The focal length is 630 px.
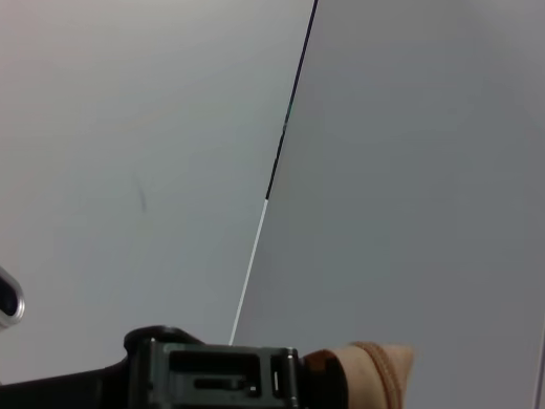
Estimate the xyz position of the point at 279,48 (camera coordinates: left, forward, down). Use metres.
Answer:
(-0.009, 0.899, -0.218)

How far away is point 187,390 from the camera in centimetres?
19.0

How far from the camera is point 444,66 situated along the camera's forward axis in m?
0.717

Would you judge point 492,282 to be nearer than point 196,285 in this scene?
Yes

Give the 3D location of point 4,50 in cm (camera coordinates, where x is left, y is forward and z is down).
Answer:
(29.2, 69.9, -16.7)

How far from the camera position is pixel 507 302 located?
57.3 cm

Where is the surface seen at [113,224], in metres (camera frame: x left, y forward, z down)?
(0.191, 0.760, 0.025)

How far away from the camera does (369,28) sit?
0.832 m

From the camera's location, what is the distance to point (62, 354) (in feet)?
2.373

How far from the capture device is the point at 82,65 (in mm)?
744

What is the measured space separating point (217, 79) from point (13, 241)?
32.9 centimetres

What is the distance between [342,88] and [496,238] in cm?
31.7

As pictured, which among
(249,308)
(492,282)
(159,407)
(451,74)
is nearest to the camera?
(159,407)

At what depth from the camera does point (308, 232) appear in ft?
2.597

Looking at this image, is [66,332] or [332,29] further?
[332,29]

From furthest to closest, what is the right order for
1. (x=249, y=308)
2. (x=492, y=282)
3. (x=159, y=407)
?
(x=249, y=308) > (x=492, y=282) > (x=159, y=407)

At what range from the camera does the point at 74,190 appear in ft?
2.413

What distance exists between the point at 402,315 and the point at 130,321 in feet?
1.082

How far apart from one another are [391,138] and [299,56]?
246 mm

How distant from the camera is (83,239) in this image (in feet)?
2.426

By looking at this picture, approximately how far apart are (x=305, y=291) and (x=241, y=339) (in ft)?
0.405

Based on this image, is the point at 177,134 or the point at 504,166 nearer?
the point at 504,166

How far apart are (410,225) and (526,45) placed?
8.38 inches
